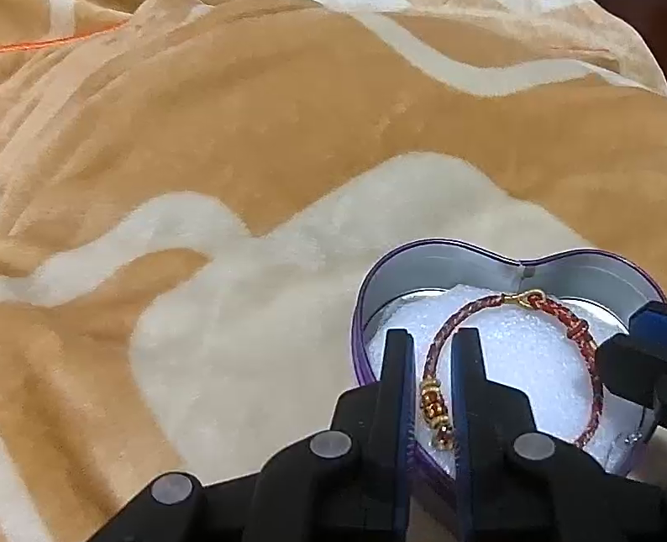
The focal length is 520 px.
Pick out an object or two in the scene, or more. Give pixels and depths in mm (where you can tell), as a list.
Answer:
- purple heart-shaped tin (524, 265): 160 mm
- red braided bracelet (503, 307)
- orange plush blanket (268, 112): 211 mm

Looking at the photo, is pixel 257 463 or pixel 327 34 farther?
pixel 327 34

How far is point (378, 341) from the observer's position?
0.514 ft

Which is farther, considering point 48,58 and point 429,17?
point 48,58

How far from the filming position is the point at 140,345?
17.5 centimetres

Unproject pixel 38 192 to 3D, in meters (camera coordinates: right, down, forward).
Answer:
(-0.136, -0.031, 0.206)

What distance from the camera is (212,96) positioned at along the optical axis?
0.21 meters

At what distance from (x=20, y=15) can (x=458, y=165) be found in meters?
0.39

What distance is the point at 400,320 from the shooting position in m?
0.16

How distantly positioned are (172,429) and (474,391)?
0.10m

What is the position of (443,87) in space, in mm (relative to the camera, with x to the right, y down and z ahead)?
(50, -85, 226)

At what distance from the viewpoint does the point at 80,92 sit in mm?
223

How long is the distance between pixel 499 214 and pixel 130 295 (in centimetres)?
14.9

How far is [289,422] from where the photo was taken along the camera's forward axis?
161mm

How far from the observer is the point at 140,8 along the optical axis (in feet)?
1.00

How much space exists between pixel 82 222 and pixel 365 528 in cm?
17.5

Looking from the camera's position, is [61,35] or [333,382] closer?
[333,382]

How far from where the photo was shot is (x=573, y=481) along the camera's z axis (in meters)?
0.07
